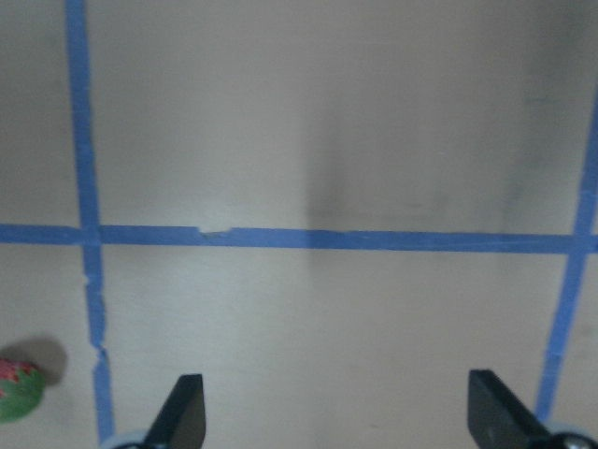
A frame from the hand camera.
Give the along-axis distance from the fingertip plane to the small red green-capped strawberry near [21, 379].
I'd say 51 millimetres.

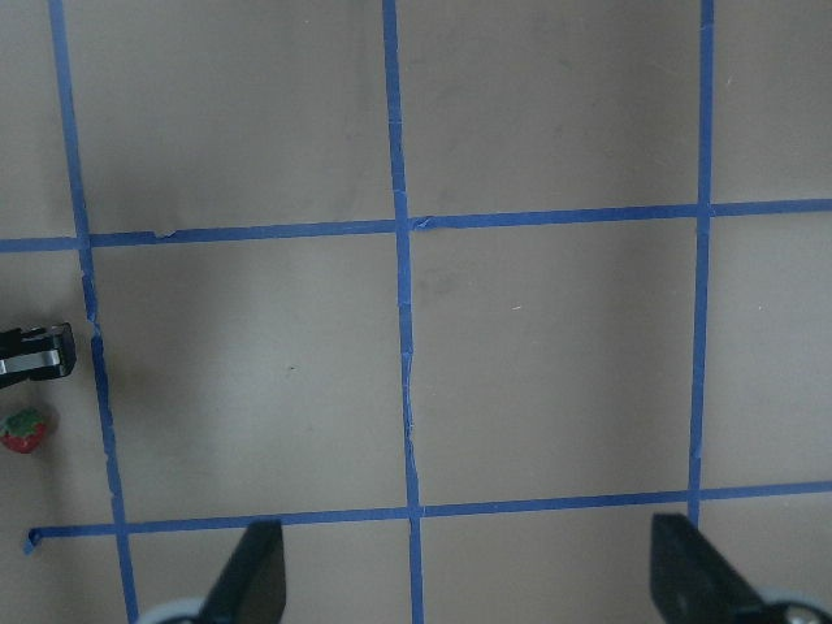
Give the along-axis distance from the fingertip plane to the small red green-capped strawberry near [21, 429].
I'd say 296 millimetres.

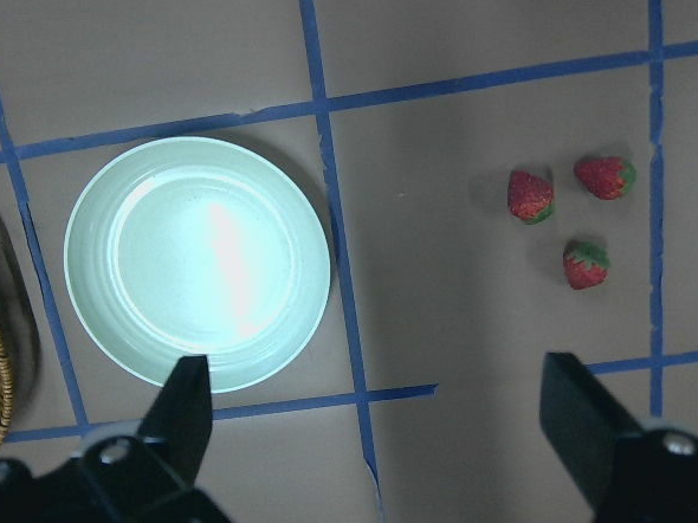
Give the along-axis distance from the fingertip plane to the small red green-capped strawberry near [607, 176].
I'd say 239 millimetres.

